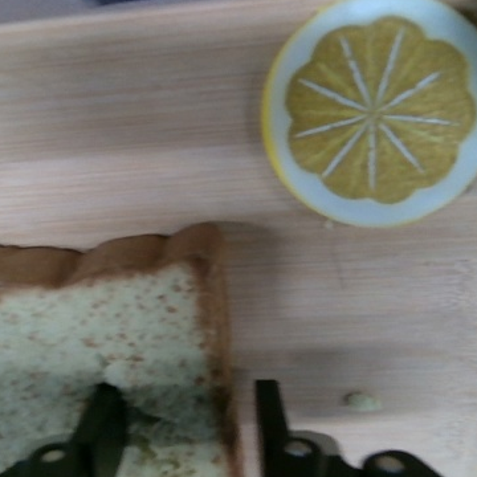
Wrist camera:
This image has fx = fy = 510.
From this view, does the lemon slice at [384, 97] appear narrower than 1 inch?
no
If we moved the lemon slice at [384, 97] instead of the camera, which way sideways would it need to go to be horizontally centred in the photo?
left
